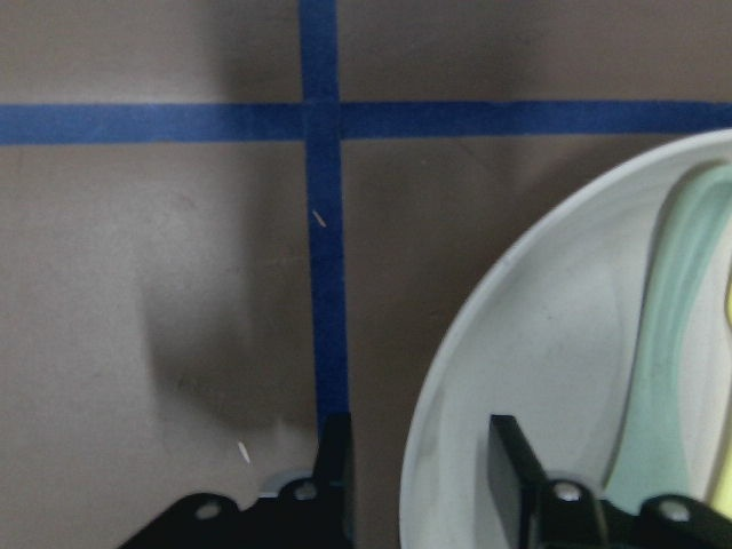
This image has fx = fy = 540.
[request] What's the depth of the spot at pixel column 189, row 161 in this frame? [centimeters]
[reply] 14.9
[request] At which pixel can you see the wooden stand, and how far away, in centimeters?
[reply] No wooden stand in this image
